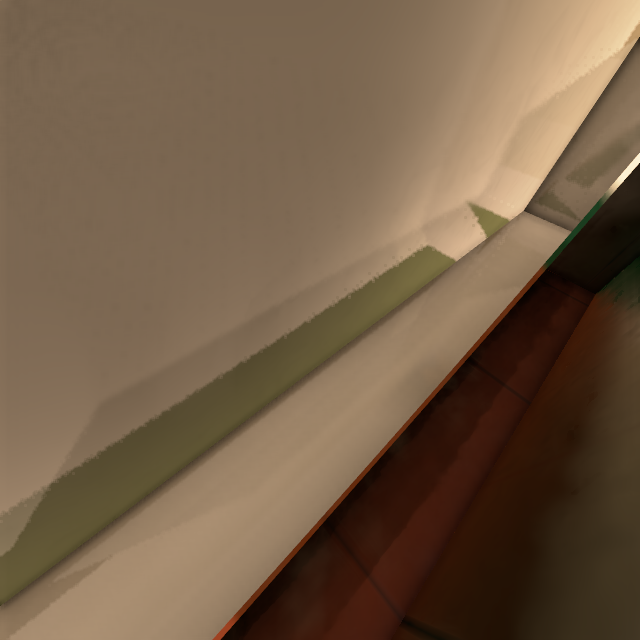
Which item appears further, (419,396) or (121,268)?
(419,396)

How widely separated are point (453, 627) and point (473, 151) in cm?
32.7

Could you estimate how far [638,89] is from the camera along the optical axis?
1.178ft

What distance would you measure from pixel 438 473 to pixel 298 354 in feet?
0.78

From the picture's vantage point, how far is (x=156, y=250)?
0.09 m

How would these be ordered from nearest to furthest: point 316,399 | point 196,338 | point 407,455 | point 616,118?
1. point 196,338
2. point 316,399
3. point 407,455
4. point 616,118

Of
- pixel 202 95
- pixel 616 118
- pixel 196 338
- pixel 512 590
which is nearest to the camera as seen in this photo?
pixel 202 95

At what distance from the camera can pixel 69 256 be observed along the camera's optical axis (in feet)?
0.25

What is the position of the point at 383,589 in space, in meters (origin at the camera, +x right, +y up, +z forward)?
(0.058, -0.244, 0.257)

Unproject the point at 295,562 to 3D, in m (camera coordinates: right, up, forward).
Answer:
(-0.023, -0.226, 0.264)

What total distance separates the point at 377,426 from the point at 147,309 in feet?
0.63

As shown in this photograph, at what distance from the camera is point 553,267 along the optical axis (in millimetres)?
593

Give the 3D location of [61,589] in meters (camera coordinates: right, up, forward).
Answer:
(-0.143, -0.149, 0.157)

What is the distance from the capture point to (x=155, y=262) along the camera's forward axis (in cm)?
9.5

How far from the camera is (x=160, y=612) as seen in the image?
155 millimetres

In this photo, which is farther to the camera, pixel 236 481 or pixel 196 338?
pixel 236 481

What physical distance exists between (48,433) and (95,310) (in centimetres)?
5.7

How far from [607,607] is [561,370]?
0.35 m

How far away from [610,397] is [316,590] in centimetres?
29.7

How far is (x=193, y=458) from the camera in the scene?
0.665 feet

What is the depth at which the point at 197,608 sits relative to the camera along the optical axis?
157 mm

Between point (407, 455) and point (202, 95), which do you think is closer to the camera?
point (202, 95)

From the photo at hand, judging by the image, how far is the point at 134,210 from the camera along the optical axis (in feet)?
0.27
